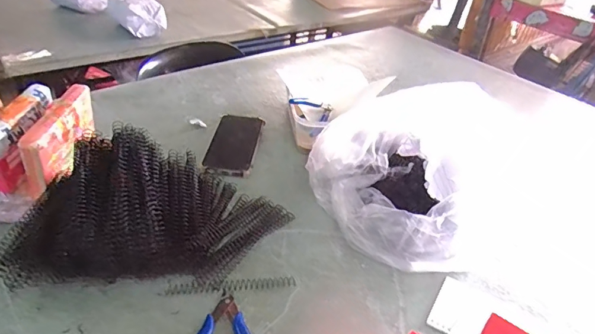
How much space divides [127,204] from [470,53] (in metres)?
2.258

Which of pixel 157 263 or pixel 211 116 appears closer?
pixel 157 263

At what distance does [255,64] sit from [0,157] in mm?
645

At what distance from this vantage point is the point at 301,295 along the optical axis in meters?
0.512

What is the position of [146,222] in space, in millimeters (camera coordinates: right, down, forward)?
(-167, 62, 483)

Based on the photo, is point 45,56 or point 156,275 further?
point 45,56

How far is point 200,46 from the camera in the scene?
1350mm

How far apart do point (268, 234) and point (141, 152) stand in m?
0.194

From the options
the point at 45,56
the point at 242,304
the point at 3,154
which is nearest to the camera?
the point at 242,304

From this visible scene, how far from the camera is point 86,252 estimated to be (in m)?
0.456

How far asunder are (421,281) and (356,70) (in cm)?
64.3

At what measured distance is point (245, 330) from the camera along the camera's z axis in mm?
459

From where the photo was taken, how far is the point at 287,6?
2.261 metres

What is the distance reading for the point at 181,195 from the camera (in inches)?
21.84

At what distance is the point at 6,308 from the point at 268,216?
317 millimetres

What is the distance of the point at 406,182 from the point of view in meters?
0.643

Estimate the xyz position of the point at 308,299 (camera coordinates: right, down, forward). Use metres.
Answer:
(0.013, 0.155, 0.508)

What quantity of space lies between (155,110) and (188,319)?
501 millimetres

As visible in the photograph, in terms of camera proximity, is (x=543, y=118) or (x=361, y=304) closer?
(x=361, y=304)

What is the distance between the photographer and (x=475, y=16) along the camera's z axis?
92.51 inches

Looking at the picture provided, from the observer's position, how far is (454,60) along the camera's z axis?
1.256 meters

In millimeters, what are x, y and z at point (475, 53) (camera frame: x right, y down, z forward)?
(933, -594, 2289)

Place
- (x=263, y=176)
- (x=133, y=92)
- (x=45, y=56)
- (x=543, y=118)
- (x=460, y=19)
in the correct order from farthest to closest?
(x=460, y=19) > (x=45, y=56) > (x=543, y=118) > (x=133, y=92) > (x=263, y=176)
